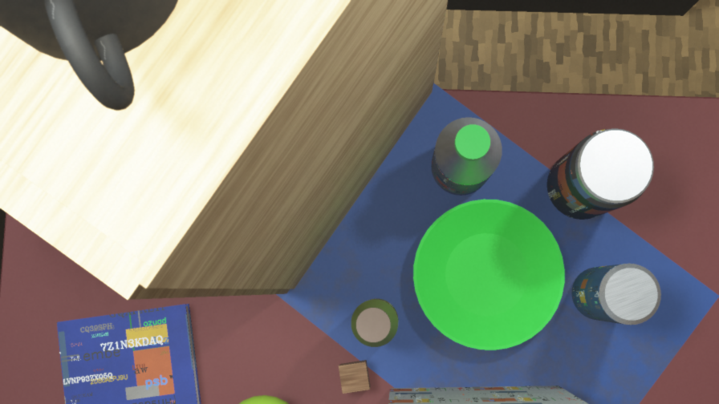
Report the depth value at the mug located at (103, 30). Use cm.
36.1 centimeters

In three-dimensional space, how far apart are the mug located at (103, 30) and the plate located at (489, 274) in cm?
61.6 centimeters

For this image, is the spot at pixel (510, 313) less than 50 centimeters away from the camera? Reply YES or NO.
NO

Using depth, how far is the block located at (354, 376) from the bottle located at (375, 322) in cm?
12.1 centimeters

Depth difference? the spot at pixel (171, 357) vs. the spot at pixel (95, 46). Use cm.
53.4 centimeters

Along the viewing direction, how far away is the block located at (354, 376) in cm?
88.7 centimeters

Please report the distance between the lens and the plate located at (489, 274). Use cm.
91.3 centimeters

